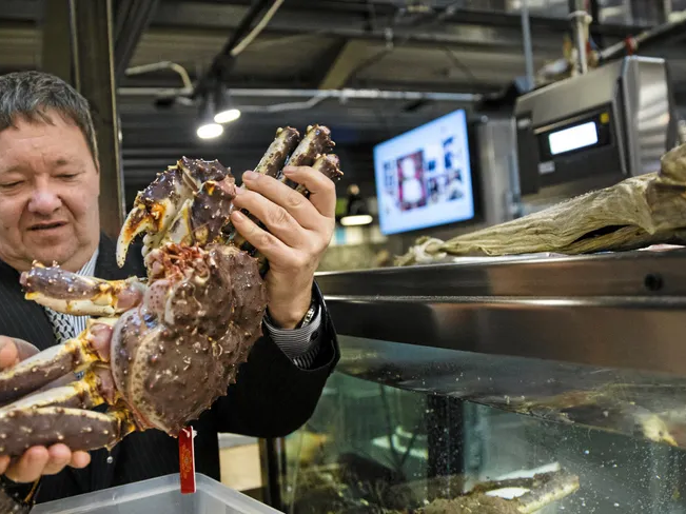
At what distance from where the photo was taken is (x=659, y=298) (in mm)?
685

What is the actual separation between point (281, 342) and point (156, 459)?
1.45 feet

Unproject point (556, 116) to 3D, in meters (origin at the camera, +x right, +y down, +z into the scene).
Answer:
(0.94, -0.62, 3.08)

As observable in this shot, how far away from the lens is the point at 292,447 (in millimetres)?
1650

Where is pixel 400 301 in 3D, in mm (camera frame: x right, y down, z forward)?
(91, 71, 1089)

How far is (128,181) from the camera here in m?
8.54

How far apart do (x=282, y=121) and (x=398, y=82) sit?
150 centimetres

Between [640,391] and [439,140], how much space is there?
12.5ft

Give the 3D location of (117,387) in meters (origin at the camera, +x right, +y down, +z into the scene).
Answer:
(-0.26, 0.15, 0.79)

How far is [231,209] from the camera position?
2.87 feet

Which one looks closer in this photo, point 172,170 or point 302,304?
point 172,170

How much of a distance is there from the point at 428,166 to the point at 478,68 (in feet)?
13.0

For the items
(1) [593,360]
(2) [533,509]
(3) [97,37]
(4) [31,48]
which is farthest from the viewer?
(4) [31,48]

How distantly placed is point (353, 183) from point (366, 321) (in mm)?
9297

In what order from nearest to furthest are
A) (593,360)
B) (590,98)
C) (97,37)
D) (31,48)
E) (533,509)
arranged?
(593,360) < (533,509) < (97,37) < (590,98) < (31,48)

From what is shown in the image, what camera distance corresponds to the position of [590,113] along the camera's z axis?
2.86 meters

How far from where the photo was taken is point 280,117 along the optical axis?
8415 mm

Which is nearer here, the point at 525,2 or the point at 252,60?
the point at 525,2

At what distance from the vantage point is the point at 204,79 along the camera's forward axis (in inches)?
216

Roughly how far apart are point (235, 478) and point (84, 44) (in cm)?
142

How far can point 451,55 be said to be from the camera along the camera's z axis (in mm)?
7408

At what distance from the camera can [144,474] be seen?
139 centimetres

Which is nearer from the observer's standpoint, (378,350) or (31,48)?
(378,350)
